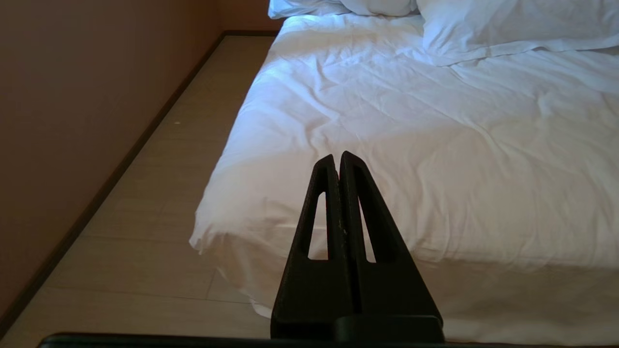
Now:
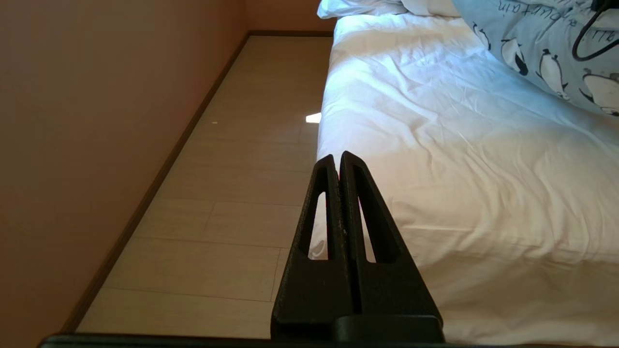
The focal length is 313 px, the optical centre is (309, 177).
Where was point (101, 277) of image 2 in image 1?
[42, 275]
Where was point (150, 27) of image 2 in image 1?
[99, 28]
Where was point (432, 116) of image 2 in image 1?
[334, 116]
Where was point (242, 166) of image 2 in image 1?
[197, 165]
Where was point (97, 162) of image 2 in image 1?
[36, 162]
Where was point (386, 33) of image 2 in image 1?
[322, 33]
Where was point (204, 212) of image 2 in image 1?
[154, 211]
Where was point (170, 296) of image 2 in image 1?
[109, 294]
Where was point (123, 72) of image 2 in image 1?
[66, 73]
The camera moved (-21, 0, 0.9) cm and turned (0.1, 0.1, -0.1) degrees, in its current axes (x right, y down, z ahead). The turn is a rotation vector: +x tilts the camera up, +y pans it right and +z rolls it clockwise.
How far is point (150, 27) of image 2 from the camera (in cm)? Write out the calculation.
Match in image 1: (99, 28)
Lens distortion: small
Without the rotation = (99, 28) rotated by (-0.1, -0.1, 0.1) degrees = (99, 28)
Disparity in x = 99 - 150 = -51 px
Pixels from centre = 99 - 309 = -210 px
Depth = (focal length * move right - pixels from centre * move ahead) / disparity = (313 * (-21) - (-210) * 0.9) / (-51) = (-6573 - (-189)) / (-51) = -6384 / (-51) = 125.2 cm
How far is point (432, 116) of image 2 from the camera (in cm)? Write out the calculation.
Match in image 1: (334, 116)
Lens distortion: small
Without the rotation = (334, 116) rotated by (-0.1, -0.1, 0.1) degrees = (334, 117)
Disparity in x = 334 - 432 = -98 px
Pixels from centre = 334 - 309 = 25 px
Depth = (focal length * move right - pixels from centre * move ahead) / disparity = (313 * (-21) - 25 * 0.9) / (-98) = (-6573 - 22.5) / (-98) = -6595.5 / (-98) = 67.3 cm
